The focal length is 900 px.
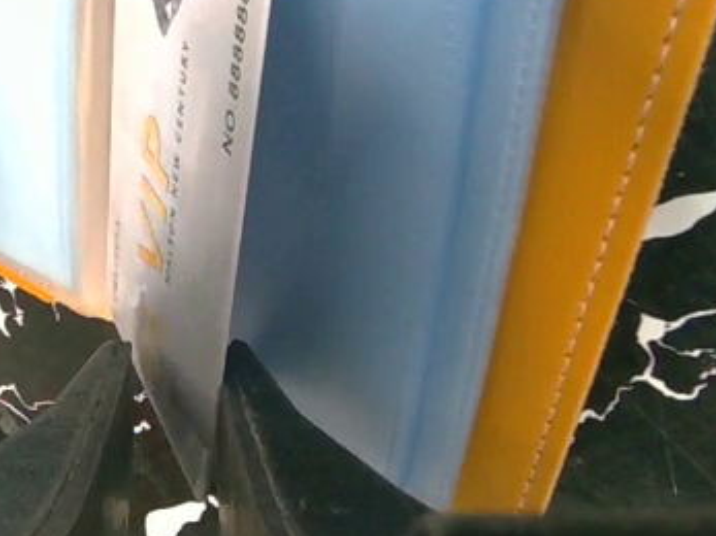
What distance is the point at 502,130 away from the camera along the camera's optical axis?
113mm

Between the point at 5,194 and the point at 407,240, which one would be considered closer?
the point at 407,240

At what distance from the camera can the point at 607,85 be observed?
0.370 feet

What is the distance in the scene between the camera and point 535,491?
5.70 inches

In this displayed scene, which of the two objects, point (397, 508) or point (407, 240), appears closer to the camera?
point (397, 508)

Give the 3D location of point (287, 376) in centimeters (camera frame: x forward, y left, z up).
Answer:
(14.1, 1.1, -1.7)

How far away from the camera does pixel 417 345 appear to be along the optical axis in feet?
0.428

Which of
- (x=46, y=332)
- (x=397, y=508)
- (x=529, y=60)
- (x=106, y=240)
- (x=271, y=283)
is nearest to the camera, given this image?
(x=397, y=508)

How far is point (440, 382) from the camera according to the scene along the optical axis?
5.25 inches

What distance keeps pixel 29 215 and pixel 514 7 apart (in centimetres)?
10.2

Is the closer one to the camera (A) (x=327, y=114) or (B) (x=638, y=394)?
(A) (x=327, y=114)

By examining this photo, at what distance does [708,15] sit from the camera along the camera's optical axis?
10.7 centimetres

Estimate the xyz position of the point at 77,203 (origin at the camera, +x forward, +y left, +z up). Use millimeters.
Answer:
(158, 52, 12)

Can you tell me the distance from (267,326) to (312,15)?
4.8 cm

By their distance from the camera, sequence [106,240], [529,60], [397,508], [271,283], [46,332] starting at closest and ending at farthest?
[397,508] → [529,60] → [271,283] → [106,240] → [46,332]

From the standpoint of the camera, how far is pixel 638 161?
0.383 ft

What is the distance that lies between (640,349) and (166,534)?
12.0 centimetres

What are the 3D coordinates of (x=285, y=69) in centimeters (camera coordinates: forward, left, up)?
(11.9, 1.0, 2.7)

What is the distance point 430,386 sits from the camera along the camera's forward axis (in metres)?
0.134

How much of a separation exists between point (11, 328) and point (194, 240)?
9.4 cm

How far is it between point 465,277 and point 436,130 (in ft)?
0.069

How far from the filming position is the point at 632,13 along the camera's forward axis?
4.26 inches
